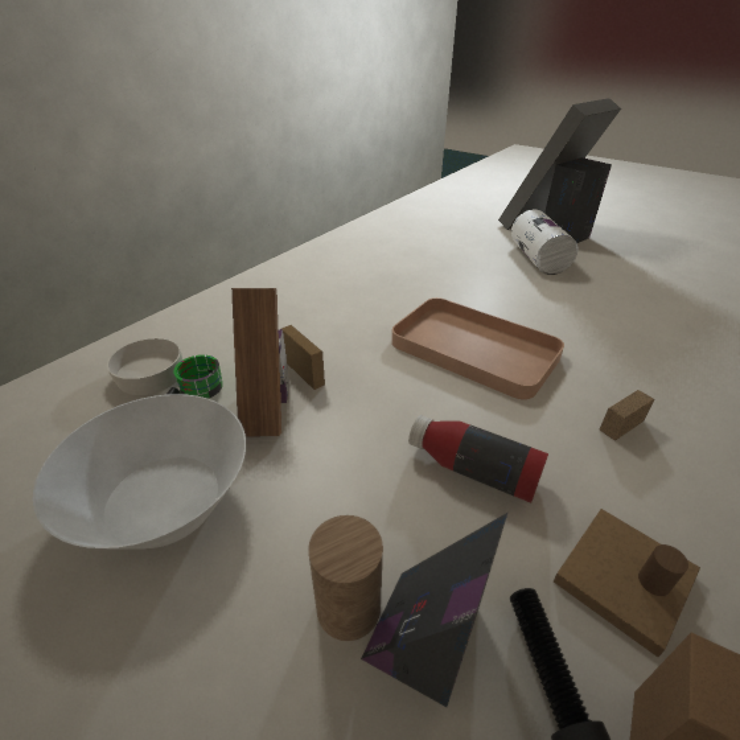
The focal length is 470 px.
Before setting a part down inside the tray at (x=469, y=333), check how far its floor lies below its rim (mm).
18
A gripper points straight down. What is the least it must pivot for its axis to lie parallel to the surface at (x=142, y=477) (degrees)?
90
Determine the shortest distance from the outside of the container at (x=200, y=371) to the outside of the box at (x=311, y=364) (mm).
75
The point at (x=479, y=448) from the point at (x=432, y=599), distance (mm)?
156
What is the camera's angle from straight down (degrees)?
52
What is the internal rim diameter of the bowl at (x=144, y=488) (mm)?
154
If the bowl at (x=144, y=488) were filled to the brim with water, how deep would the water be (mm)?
51
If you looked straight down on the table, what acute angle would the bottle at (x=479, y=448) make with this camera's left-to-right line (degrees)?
30
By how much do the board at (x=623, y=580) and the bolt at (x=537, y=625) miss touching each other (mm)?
27
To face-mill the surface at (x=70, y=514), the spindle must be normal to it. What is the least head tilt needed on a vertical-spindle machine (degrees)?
59
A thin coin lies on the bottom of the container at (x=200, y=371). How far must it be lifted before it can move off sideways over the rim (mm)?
22
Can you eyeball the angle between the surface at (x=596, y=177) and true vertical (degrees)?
1
